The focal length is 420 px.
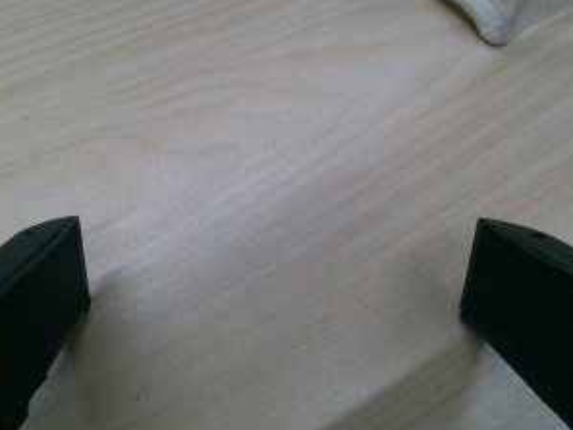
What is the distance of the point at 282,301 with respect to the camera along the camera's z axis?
0.102 metres

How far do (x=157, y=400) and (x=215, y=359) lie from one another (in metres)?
0.015

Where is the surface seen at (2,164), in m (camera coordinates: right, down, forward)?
(-0.081, -0.014, 0.111)

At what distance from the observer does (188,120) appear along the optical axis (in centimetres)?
12.3

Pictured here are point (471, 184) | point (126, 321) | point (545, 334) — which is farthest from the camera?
point (471, 184)

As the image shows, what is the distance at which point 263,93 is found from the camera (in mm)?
130

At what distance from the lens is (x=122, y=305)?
0.320 feet

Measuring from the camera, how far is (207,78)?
131 millimetres

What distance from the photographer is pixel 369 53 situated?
14.2cm

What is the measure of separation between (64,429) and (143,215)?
53 millimetres

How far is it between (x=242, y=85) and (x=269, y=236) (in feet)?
0.171

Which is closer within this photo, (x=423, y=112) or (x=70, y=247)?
(x=70, y=247)

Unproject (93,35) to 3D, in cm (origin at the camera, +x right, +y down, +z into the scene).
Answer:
(-6.5, -6.1, 13.5)

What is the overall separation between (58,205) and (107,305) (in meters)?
0.032

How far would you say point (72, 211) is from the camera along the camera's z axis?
0.351 ft

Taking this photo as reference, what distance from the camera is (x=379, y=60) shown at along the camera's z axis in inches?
5.55

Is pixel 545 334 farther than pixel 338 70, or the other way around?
pixel 338 70

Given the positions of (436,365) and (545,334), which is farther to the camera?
(436,365)

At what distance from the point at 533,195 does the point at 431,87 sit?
1.72 inches

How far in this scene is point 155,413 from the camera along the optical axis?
88 millimetres

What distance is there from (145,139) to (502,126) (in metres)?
0.106

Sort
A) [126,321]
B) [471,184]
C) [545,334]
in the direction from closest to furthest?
[545,334] < [126,321] < [471,184]

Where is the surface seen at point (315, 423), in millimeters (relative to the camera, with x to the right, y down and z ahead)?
(6, 45, 92)
